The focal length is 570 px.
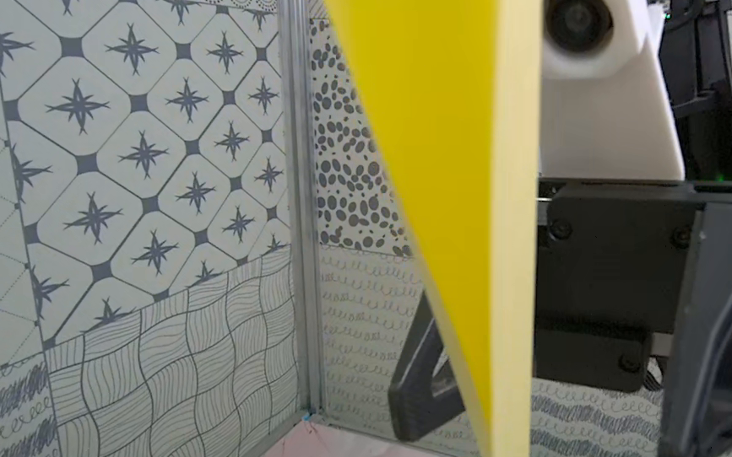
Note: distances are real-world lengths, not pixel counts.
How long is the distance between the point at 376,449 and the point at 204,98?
53.3 centimetres

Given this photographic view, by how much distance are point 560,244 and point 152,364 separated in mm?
701

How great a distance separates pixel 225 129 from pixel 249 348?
313 millimetres

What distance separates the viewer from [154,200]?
76.7 centimetres

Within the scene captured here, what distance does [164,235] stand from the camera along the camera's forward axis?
2.586ft

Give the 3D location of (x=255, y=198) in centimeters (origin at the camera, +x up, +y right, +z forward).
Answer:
(4.4, -15.2, 91.4)

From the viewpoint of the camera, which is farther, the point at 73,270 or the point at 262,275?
the point at 262,275

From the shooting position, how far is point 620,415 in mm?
782

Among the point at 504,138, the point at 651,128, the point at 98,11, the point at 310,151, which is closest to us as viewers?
the point at 504,138

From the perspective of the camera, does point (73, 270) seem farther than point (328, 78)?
No

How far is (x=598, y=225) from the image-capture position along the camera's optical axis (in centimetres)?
17.6

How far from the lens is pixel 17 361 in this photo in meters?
0.66

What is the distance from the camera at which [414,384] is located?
0.497 feet

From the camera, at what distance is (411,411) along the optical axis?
151 mm

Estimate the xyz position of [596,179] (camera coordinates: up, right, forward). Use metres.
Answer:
(0.016, 0.082, 0.189)

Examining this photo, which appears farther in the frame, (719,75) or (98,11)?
(98,11)

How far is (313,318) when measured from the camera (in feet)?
3.38

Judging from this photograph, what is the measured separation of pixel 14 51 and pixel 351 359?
0.62 metres

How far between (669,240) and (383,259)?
2.562ft

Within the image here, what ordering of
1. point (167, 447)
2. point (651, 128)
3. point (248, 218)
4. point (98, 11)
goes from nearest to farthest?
point (651, 128) < point (98, 11) < point (167, 447) < point (248, 218)

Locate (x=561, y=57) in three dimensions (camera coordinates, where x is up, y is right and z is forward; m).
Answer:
(0.049, 0.059, 0.163)

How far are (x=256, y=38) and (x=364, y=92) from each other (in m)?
0.85

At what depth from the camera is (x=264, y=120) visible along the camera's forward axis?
0.91m
